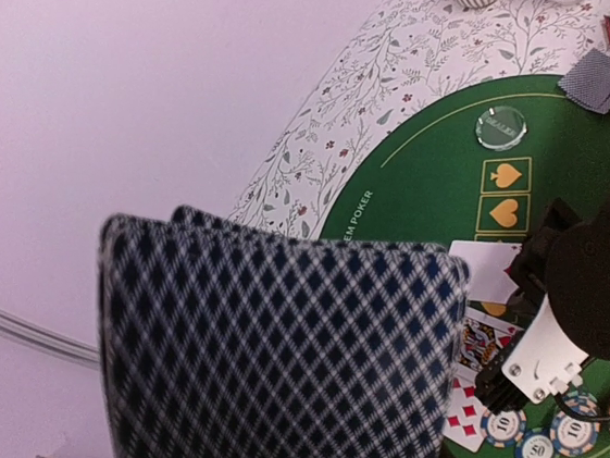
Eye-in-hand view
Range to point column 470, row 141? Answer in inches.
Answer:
15.8 inches.
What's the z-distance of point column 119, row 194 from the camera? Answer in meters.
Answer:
0.551 meters.
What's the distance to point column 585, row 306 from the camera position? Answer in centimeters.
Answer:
11.8 centimeters.
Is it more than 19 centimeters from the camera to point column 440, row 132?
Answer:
Yes.
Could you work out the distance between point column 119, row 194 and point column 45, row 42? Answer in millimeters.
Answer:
270 millimeters.
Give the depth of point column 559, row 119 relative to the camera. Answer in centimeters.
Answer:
33.1 centimeters.
